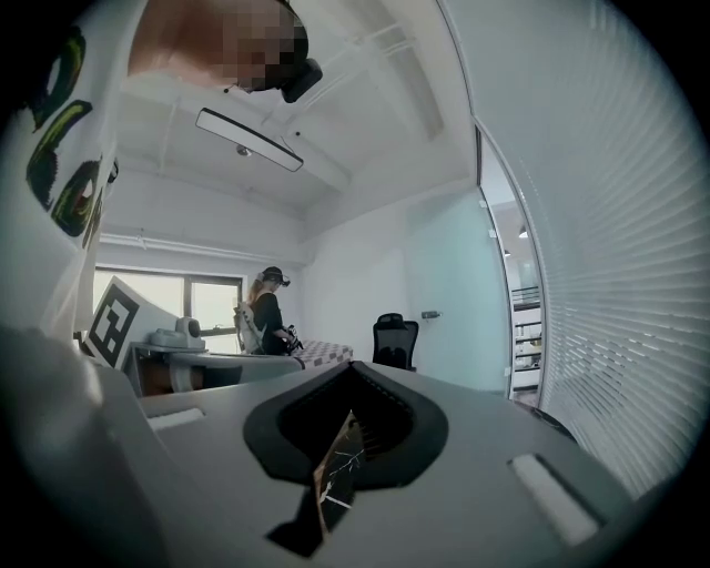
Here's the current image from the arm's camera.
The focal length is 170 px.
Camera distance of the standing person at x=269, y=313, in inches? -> 52.8
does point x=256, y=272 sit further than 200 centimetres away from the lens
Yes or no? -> Yes.
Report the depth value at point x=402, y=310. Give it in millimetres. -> 2000
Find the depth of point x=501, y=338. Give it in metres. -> 1.328
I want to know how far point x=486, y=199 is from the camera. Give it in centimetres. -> 152.3
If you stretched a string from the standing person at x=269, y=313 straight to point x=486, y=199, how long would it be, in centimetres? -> 258.2
